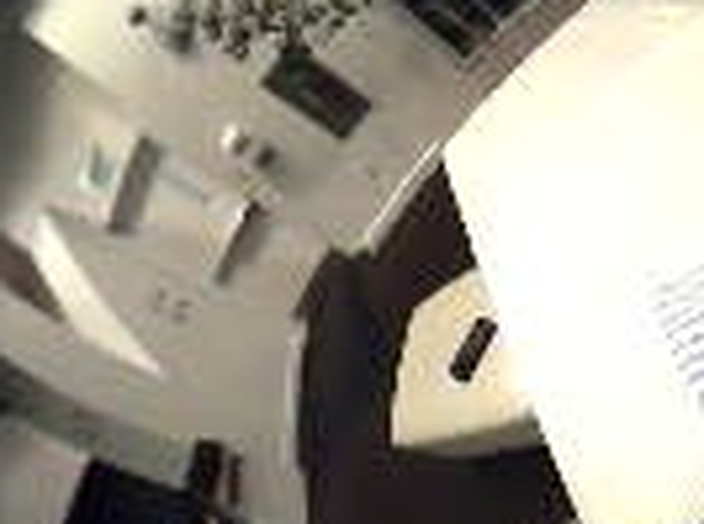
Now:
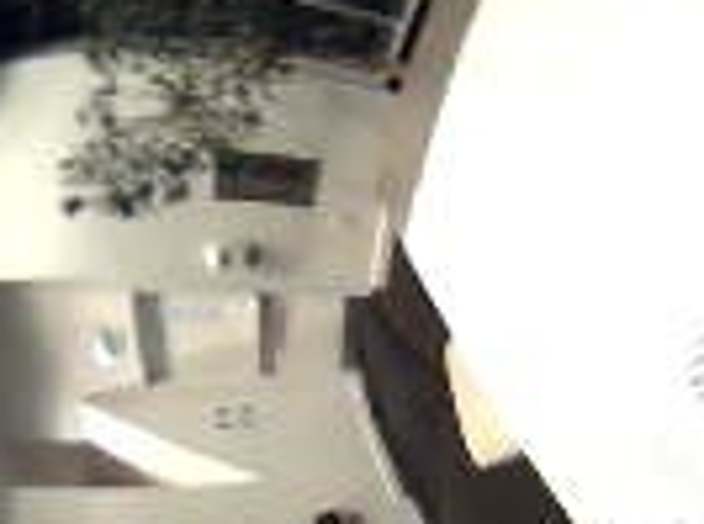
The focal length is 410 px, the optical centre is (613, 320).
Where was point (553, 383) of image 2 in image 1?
[606, 264]
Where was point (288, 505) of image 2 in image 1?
[178, 415]
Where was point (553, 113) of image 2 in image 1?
[698, 33]
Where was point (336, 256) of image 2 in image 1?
[339, 202]
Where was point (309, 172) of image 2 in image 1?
[358, 108]
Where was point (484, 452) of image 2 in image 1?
[414, 433]
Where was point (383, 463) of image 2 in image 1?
[291, 417]
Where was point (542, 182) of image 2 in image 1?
[666, 79]
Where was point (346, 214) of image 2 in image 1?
[370, 166]
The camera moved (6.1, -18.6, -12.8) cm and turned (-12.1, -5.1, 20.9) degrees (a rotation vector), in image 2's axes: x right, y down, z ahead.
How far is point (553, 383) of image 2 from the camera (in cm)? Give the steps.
Same point in image 1: (606, 264)
Lens distortion: small
Without the rotation = (606, 264) rotated by (12.1, 5.1, -20.9) degrees = (606, 174)
Disparity in y = 174 − 383 = -209 px
Pixels from centre = 174 − 320 = -146 px
Depth = (focal length × move down − pixels from centre × move ahead) / disparity = (410 × (-18.6) − (-146) × (-12.8)) / (-209) = (-7626 − 1868.8) / (-209) = -9494.8 / (-209) = 45.4 cm
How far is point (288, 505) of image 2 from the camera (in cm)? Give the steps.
Same point in image 1: (178, 415)
Lens distortion: too large to triangulate
Depth ≈ 201.8 cm
